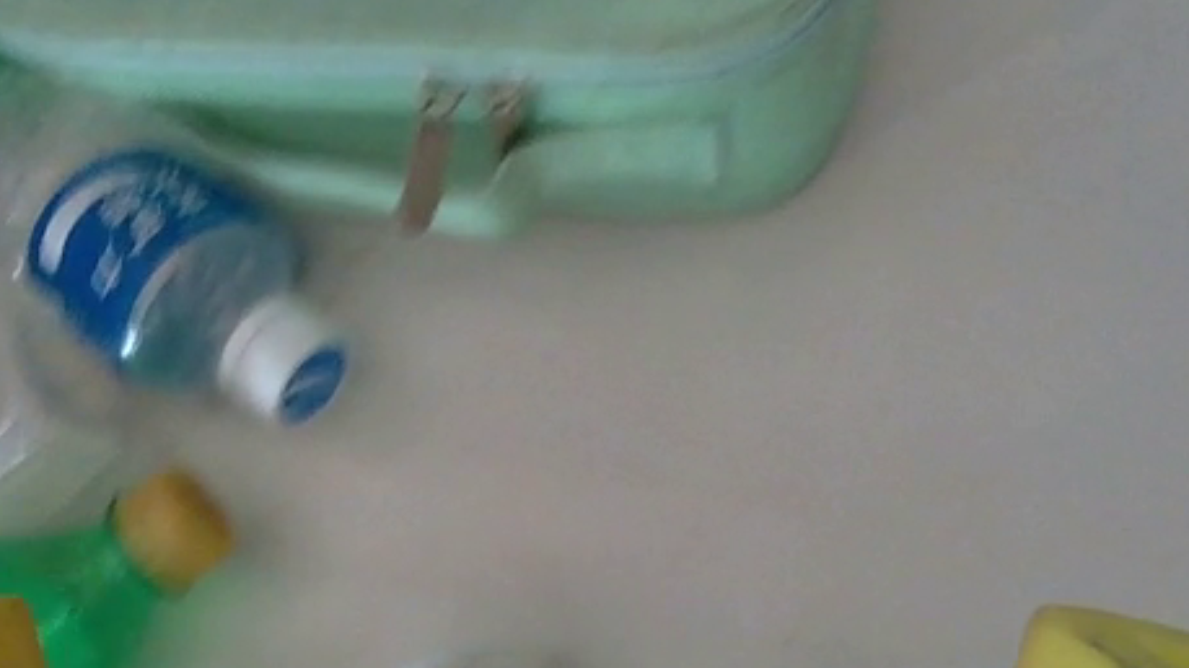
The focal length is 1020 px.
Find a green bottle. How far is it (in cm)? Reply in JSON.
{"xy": [91, 586], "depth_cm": 26.3}
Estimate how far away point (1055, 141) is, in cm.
28.3
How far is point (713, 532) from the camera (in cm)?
26.9
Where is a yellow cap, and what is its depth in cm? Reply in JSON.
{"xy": [172, 526], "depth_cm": 26.4}
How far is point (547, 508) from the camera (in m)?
0.283
